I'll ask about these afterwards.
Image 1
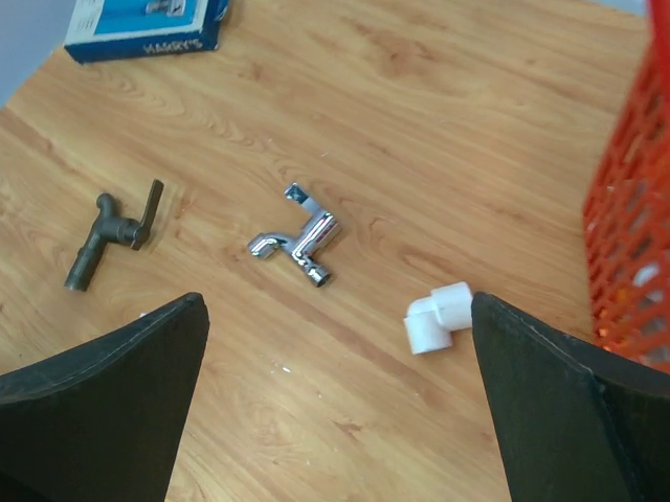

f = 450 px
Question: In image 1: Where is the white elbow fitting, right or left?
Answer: Right

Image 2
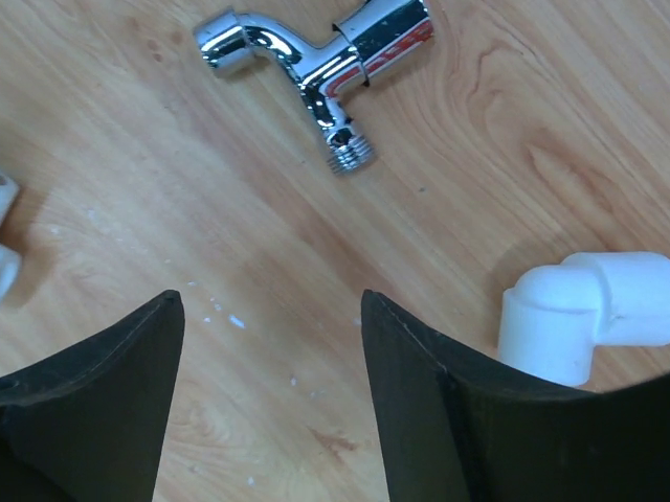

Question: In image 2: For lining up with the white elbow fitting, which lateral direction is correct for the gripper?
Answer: Right

